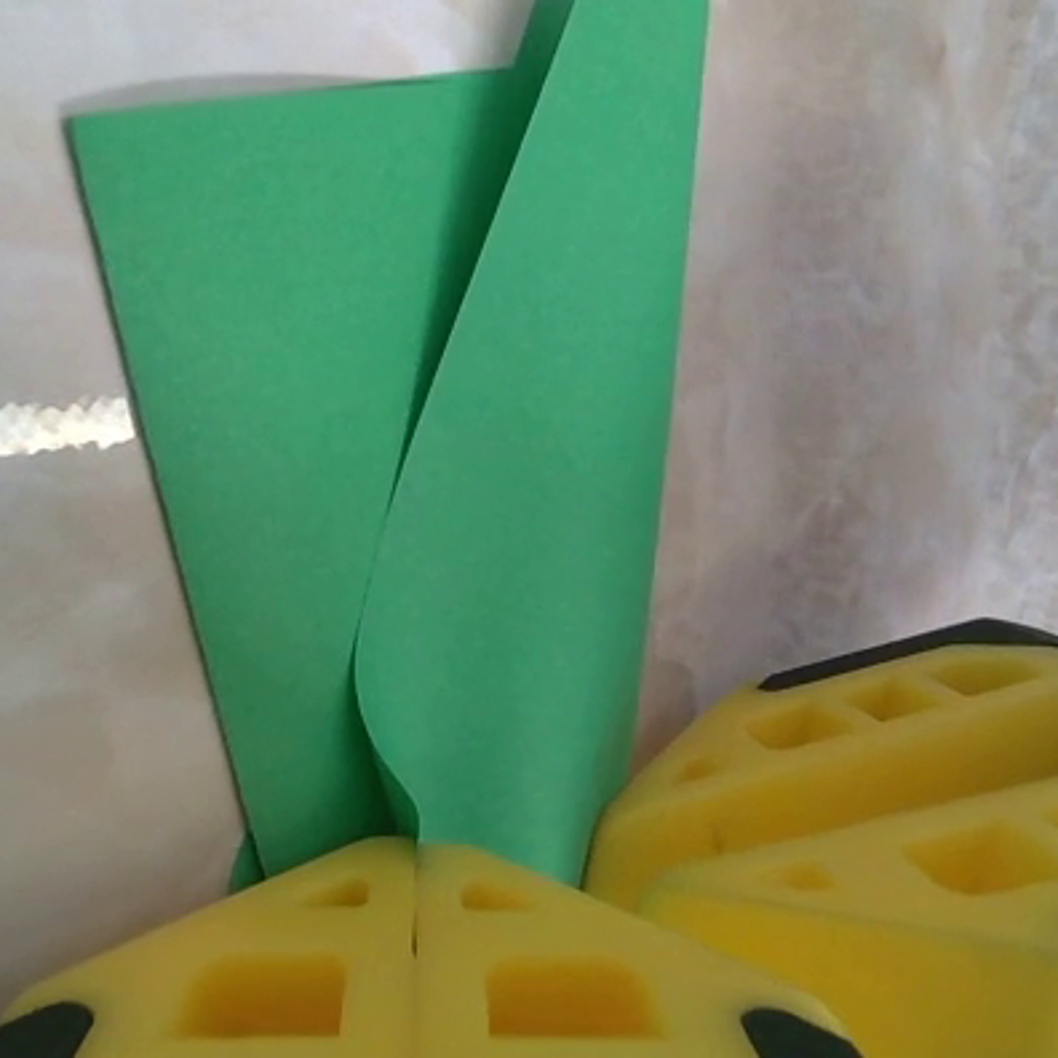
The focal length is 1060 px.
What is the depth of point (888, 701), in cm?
11.4
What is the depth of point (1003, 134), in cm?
22.1
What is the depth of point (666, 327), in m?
0.110
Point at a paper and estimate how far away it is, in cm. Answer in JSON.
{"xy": [345, 268], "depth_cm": 8.5}
